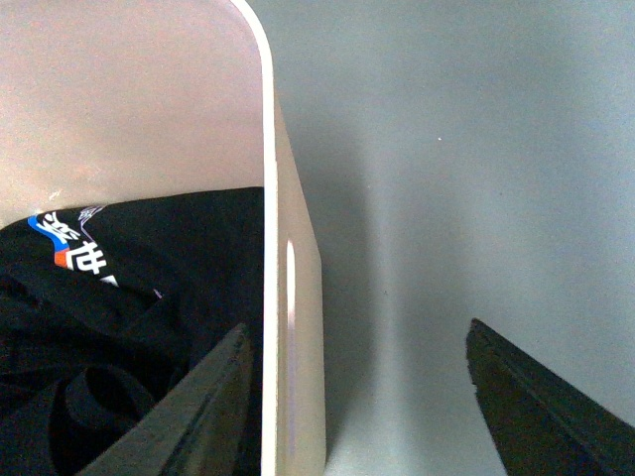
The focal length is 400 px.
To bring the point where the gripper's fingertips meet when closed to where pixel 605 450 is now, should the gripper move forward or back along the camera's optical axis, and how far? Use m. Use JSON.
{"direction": "back", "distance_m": 0.038}

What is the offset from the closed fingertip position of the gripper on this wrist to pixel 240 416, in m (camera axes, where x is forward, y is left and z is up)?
(-0.003, 0.027, -0.020)

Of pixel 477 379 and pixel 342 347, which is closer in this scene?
pixel 477 379

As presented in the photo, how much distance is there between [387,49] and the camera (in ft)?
1.273

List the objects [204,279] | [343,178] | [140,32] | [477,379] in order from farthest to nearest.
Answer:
[343,178], [204,279], [140,32], [477,379]

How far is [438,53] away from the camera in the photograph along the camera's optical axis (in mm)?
380

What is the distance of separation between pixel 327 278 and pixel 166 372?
14.1cm

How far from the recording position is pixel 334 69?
0.389 metres

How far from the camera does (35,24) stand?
0.148 metres

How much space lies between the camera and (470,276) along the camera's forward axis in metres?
0.318

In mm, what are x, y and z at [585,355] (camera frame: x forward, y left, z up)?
(292, -200, -84)

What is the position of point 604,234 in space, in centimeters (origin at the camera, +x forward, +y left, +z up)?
(31.4, -23.0, 0.7)

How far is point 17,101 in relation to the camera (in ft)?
0.622

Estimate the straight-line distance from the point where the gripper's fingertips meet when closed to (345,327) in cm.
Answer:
22.2

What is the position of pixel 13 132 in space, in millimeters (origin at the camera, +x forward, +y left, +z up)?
(213, 166, 60)

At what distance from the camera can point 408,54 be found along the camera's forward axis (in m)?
0.384

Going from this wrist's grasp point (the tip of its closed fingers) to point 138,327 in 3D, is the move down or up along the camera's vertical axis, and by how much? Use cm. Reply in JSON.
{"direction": "down", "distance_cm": 3.6}

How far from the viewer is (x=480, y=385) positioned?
0.097 metres

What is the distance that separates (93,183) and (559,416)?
29.8 centimetres

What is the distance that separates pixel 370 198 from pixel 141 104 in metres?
0.205

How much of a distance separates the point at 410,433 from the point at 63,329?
26.3cm

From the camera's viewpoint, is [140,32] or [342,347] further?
[342,347]

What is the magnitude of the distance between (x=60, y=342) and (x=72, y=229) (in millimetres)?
85

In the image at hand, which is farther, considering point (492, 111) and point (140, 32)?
point (492, 111)

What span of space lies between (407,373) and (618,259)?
18.9cm

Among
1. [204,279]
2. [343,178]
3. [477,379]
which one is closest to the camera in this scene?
[477,379]

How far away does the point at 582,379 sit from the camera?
0.288 m
